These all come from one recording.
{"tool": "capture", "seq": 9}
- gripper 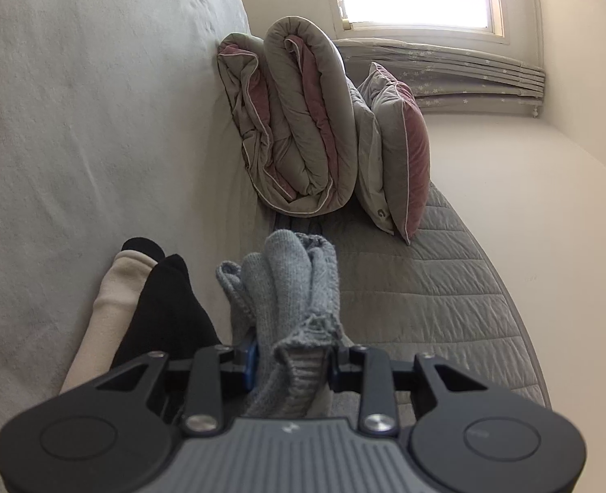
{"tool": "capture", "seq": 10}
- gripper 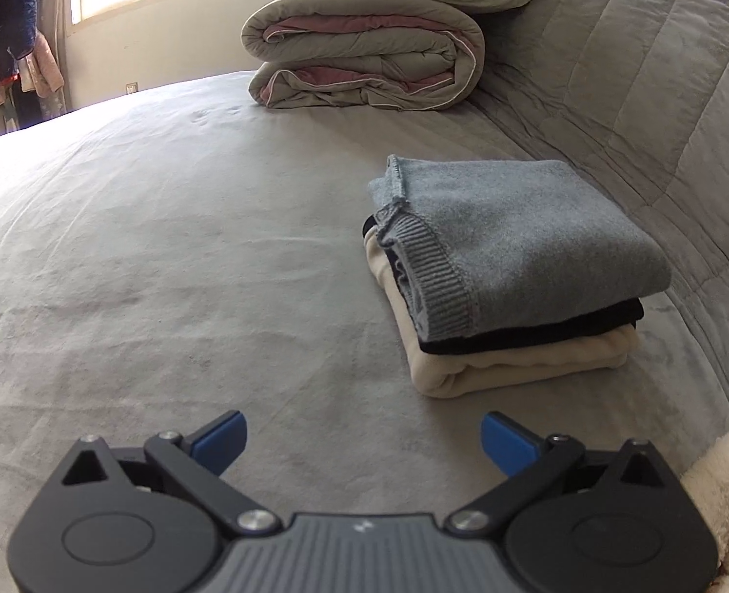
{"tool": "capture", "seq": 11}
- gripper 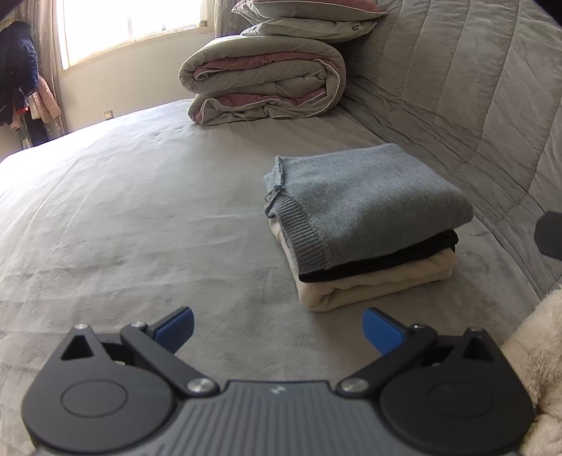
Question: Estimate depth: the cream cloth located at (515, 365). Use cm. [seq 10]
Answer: 22.3

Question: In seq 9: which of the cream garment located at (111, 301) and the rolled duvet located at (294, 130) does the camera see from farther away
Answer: rolled duvet

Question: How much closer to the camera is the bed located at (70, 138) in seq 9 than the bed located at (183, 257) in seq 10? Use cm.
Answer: 14.5

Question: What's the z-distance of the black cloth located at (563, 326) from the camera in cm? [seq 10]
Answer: 19.9

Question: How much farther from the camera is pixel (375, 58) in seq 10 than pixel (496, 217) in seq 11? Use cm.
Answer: 33.2

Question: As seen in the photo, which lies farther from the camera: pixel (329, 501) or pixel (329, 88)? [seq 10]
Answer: pixel (329, 88)

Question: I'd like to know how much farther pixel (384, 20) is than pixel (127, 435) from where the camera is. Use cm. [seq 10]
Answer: 37.8

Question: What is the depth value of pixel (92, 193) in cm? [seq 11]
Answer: 46.2

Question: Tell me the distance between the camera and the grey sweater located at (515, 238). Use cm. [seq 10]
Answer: 18.3

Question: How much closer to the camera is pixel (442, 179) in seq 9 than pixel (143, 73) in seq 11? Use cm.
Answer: 34.4

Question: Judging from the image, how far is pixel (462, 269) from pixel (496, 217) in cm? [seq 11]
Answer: 13.2

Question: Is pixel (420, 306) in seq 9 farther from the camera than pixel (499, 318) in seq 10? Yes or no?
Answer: Yes

